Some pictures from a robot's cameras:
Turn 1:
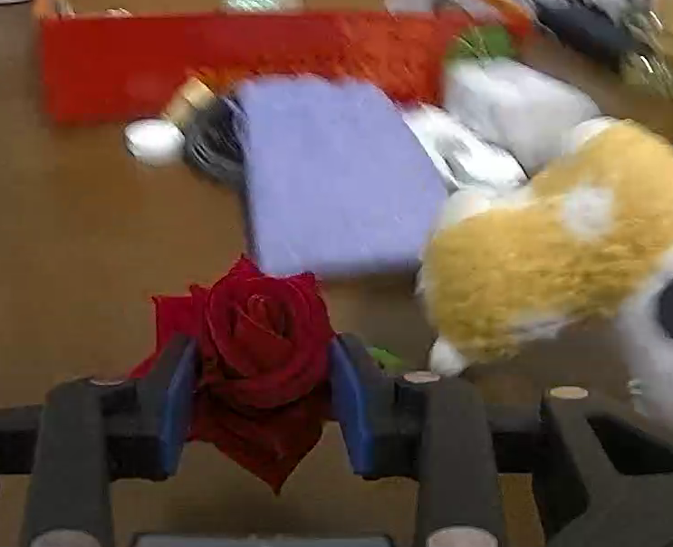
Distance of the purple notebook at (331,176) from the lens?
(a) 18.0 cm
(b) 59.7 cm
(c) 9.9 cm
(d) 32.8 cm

d

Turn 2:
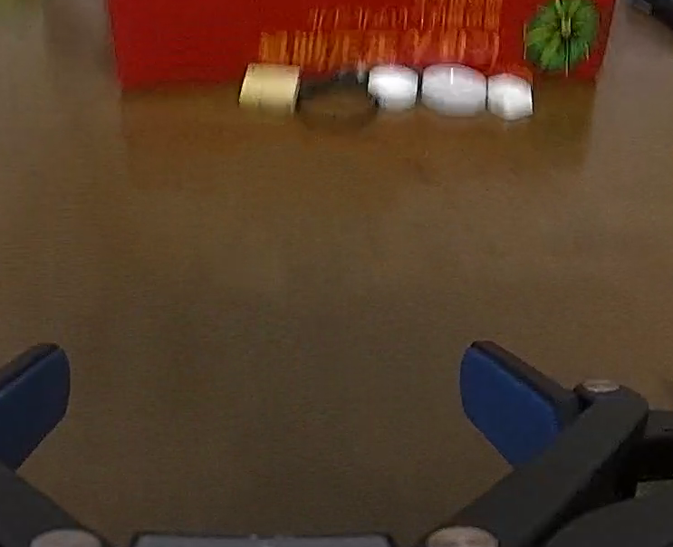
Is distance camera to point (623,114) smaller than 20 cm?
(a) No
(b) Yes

a

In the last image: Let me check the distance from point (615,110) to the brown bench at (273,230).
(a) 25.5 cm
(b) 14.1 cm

a

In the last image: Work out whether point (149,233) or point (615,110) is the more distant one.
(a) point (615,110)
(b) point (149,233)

a

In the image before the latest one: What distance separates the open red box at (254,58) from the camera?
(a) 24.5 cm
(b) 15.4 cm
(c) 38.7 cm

c

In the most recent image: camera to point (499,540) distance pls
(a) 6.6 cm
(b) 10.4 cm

a

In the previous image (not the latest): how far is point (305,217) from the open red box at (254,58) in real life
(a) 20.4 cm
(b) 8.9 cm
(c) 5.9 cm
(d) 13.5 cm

d

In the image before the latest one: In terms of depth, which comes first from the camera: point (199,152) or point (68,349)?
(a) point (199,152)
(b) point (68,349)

b

